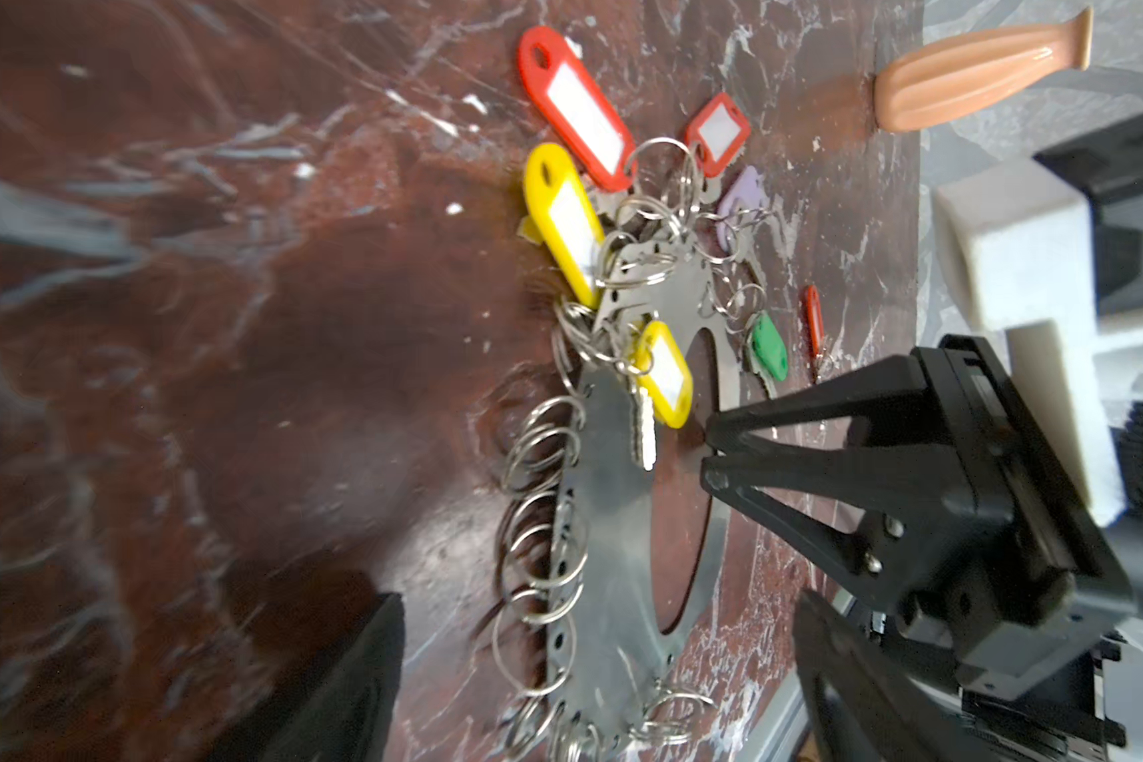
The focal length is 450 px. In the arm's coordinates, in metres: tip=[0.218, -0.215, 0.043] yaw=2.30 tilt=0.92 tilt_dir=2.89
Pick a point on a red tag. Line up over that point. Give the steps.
Red tag: at (565, 94)
Going straight down, the gripper lands at: (492, 567)
Error right in the picture ≈ 0.019 m
Error up in the picture ≈ 0.120 m
Picture right, in the arm's axes = (cos(yaw), sin(yaw)) = (cos(2.30), sin(2.30)) = (-0.666, 0.746)
Picture up, in the arm's axes = (-sin(yaw), cos(yaw)) = (-0.746, -0.666)
Move = error right × picture right + error up × picture up = 0.019 × (-0.666, 0.746) + 0.120 × (-0.746, -0.666) = (-0.102, -0.066) m
New position = tip + move = (0.218, -0.215) + (-0.102, -0.066) = (0.116, -0.281) m
Distance to move = √((-0.102)² + (-0.066)²) = 0.121 m
Lined up before the move (within 0.02 m)? 0.121 ≥ 0.02, so no
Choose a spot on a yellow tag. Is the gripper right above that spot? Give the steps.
Yellow tag: at (561, 210)
Going straight down, the gripper lands at: (492, 567)
Error right in the picture ≈ 0.014 m
Error up in the picture ≈ 0.087 m
Picture right, in the arm's axes = (cos(yaw), sin(yaw)) = (cos(2.30), sin(2.30)) = (-0.666, 0.746)
Picture up, in the arm's axes = (-sin(yaw), cos(yaw)) = (-0.746, -0.666)
Move = error right × picture right + error up × picture up = 0.014 × (-0.666, 0.746) + 0.087 × (-0.746, -0.666) = (-0.074, -0.047) m
New position = tip + move = (0.218, -0.215) + (-0.074, -0.047) = (0.144, -0.262) m
Distance to move = √((-0.074)² + (-0.047)²) = 0.088 m
Lined up (within 0.02 m)? 0.088 ≥ 0.02, so no
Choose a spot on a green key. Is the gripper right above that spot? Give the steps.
Green key: at (765, 338)
Going straight down, the gripper lands at: (492, 567)
Error right in the picture ≈ 0.161 m
Error up in the picture ≈ 0.060 m
Picture right, in the arm's axes = (cos(yaw), sin(yaw)) = (cos(2.30), sin(2.30)) = (-0.666, 0.746)
Picture up, in the arm's axes = (-sin(yaw), cos(yaw)) = (-0.746, -0.666)
Move = error right × picture right + error up × picture up = 0.161 × (-0.666, 0.746) + 0.060 × (-0.746, -0.666) = (-0.152, 0.080) m
New position = tip + move = (0.218, -0.215) + (-0.152, 0.080) = (0.066, -0.135) m
Distance to move = √((-0.152)² + 0.080²) = 0.172 m
Lined up (within 0.02 m)? 0.172 ≥ 0.02, so no
